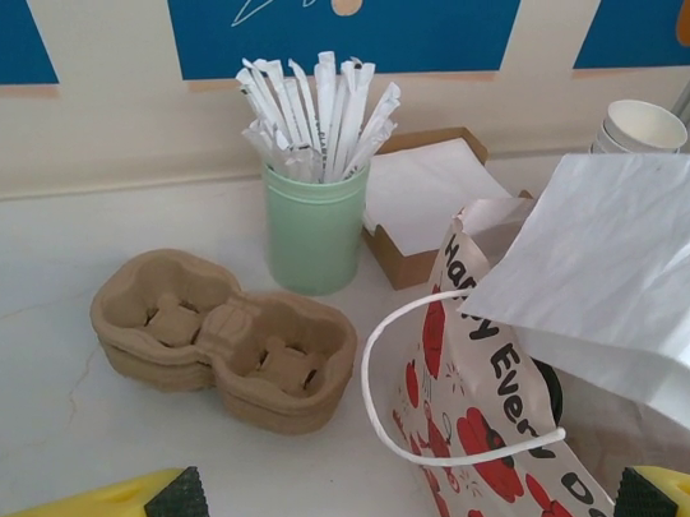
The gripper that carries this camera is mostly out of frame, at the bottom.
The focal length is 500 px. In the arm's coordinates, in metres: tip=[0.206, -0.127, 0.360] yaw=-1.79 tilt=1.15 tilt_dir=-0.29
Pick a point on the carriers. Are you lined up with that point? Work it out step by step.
Carriers: at (227, 338)
Where the gripper would land if lowered straight down: below the image
Gap right in the image ≈ -0.107 m
Gap up in the image ≈ 0.207 m
Image right, in the arm's axes = (cos(yaw), sin(yaw)) = (cos(-1.79), sin(-1.79)) = (-0.217, -0.976)
Image up, in the arm's axes = (-sin(yaw), cos(yaw)) = (0.976, -0.217)
Move = gap right × image right + gap up × image up = -0.107 × (-0.217, -0.976) + 0.207 × (0.976, -0.217) = (0.225, 0.060) m
Target = tip + move = (0.206, -0.127) + (0.225, 0.060) = (0.431, -0.067) m
Length of the move = √(0.225² + 0.060²) = 0.233 m
Lined up (within 0.02 m)? 0.233 ≥ 0.02, so no
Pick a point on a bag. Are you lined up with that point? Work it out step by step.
Bag: at (501, 509)
Where the gripper would land if lowered straight down: below the image
Gap right in the image ≈ 0.088 m
Gap up in the image ≈ 0.065 m
Image right, in the arm's axes = (cos(yaw), sin(yaw)) = (cos(-1.79), sin(-1.79)) = (-0.217, -0.976)
Image up, in the arm's axes = (-sin(yaw), cos(yaw)) = (0.976, -0.217)
Move = gap right × image right + gap up × image up = 0.088 × (-0.217, -0.976) + 0.065 × (0.976, -0.217) = (0.044, -0.100) m
Target = tip + move = (0.206, -0.127) + (0.044, -0.100) = (0.250, -0.227) m
Length of the move = √(0.044² + (-0.100)²) = 0.109 m
Lined up (within 0.02 m)? 0.109 ≥ 0.02, so no
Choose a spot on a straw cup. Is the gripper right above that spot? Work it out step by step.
Straw cup: at (316, 230)
Where the gripper would land if lowered straight down: below the image
Gap right in the image ≈ -0.049 m
Gap up in the image ≈ 0.338 m
Image right, in the arm's axes = (cos(yaw), sin(yaw)) = (cos(-1.79), sin(-1.79)) = (-0.217, -0.976)
Image up, in the arm's axes = (-sin(yaw), cos(yaw)) = (0.976, -0.217)
Move = gap right × image right + gap up × image up = -0.049 × (-0.217, -0.976) + 0.338 × (0.976, -0.217) = (0.341, -0.026) m
Target = tip + move = (0.206, -0.127) + (0.341, -0.026) = (0.547, -0.153) m
Length of the move = √(0.341² + (-0.026)²) = 0.342 m
Lined up (within 0.02 m)? 0.342 ≥ 0.02, so no
